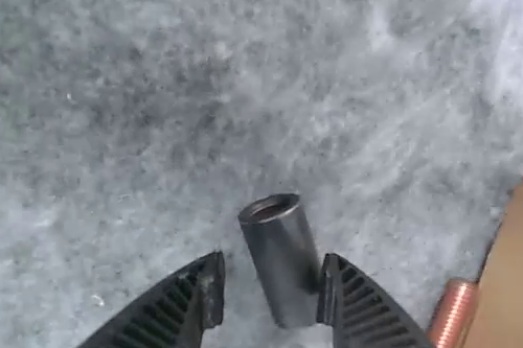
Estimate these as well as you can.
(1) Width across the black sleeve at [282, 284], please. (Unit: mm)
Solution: approx. 17 millimeters
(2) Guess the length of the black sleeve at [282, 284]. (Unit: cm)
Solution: approx. 3.6 centimeters
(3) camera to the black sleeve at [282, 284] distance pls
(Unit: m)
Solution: approx. 0.123 meters
